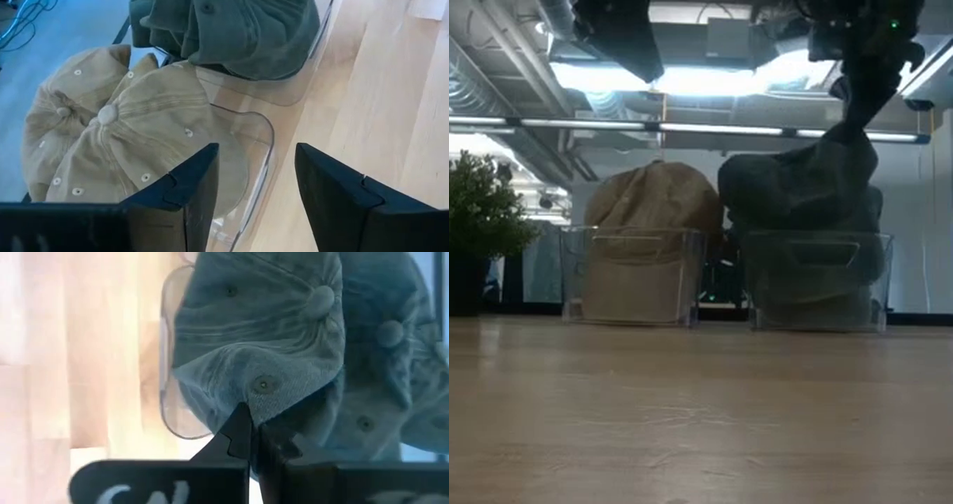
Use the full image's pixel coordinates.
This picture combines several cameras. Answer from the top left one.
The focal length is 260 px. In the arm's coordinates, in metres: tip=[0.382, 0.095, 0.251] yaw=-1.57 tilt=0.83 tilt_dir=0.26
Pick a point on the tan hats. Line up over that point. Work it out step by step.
Tan hats: pixel (113, 141)
Spot straight below the gripper: (297, 207)
Offset right in the picture ≈ -0.130 m
Offset up in the picture ≈ 0.038 m
Picture right, in the arm's axes = (cos(yaw), sin(yaw)) = (cos(-1.57), sin(-1.57)) = (0.001, -1.000)
Picture up, in the arm's axes = (-sin(yaw), cos(yaw)) = (1.000, 0.001)
Move = offset right × picture right + offset up × picture up = -0.130 × (0.001, -1.000) + 0.038 × (1.000, 0.001) = (0.038, 0.130) m
Goal = tip + move = (0.382, 0.095) + (0.038, 0.130) = (0.420, 0.225) m
Distance to move = √(0.038² + 0.130²) = 0.135 m
Lined up to begin with (within 0.02 m)? 0.135 ≥ 0.02, so no
